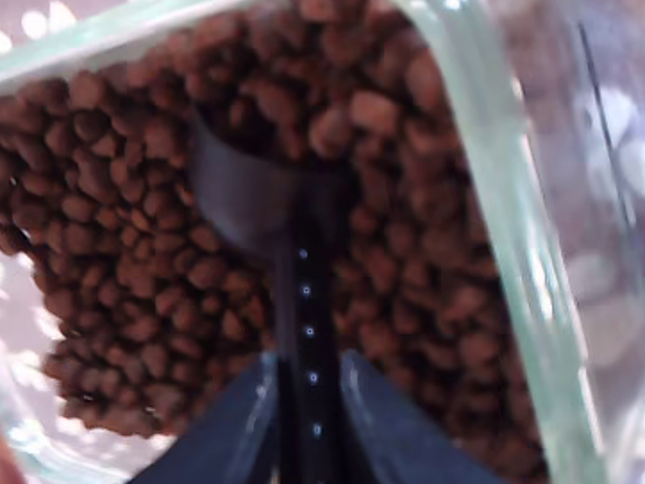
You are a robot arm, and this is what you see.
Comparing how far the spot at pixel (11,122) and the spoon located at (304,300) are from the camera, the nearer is the spoon located at (304,300).
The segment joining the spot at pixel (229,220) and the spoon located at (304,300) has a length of 1.3 inches.
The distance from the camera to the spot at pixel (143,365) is 8.9 inches.
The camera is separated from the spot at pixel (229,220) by 6.0 inches.
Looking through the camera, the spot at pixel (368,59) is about 5.0 inches away.
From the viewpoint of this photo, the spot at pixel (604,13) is 6.1 inches away.
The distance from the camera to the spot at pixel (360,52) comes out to 4.9 inches.
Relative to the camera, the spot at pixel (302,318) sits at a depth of 4.9 inches.
